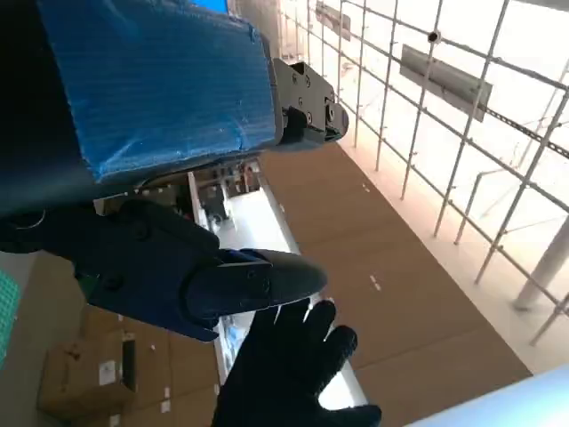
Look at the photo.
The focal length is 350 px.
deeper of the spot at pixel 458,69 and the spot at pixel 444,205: The spot at pixel 444,205
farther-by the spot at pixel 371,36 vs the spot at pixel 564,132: 1.41 m
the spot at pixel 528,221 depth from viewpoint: 2.36 m
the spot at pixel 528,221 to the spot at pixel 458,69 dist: 1.17 m
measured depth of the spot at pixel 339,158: 3.43 m
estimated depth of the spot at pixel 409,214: 3.12 m
